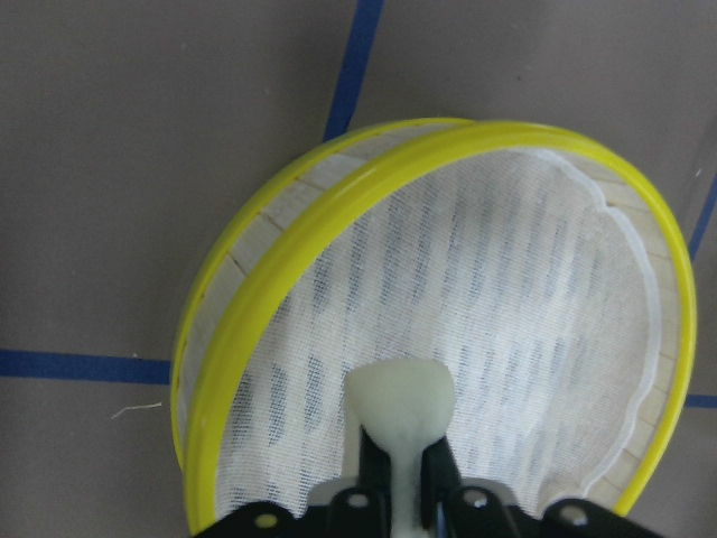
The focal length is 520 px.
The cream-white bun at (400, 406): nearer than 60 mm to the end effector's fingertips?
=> yes
